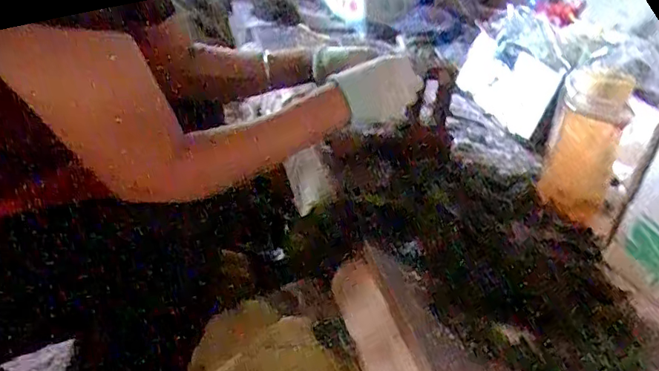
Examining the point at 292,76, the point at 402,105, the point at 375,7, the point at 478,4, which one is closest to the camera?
the point at 402,105

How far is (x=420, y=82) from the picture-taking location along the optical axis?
2.461 ft

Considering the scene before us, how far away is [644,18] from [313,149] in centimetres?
64.4

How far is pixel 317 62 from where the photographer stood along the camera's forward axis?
33.97 inches

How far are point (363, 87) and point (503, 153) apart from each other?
29.9cm

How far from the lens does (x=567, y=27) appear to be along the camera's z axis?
1014 millimetres

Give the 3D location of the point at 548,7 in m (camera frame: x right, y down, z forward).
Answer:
(0.449, -0.367, 1.083)

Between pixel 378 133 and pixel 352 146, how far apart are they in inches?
1.75

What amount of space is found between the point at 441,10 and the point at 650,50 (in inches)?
21.86

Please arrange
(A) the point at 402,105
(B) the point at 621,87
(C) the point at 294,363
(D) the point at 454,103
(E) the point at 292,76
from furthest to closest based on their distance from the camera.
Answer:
(D) the point at 454,103 → (E) the point at 292,76 → (A) the point at 402,105 → (B) the point at 621,87 → (C) the point at 294,363

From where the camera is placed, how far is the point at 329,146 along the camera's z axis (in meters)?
0.742

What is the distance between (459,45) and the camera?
52.51 inches

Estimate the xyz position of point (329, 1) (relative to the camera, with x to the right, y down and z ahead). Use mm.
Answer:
(1, -519, 1482)

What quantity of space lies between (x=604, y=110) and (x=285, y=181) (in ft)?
1.366

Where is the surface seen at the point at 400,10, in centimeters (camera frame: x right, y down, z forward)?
(21.2, -52.4, 157.8)

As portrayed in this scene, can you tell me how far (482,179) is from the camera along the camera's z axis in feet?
2.561

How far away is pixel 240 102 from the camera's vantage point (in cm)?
98.1

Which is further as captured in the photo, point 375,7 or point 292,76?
point 375,7

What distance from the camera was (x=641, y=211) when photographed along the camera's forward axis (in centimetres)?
56.7

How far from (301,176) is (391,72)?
0.634ft

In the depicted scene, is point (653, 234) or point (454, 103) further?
point (454, 103)

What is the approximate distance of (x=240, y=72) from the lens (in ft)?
2.878

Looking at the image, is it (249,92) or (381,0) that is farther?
(381,0)
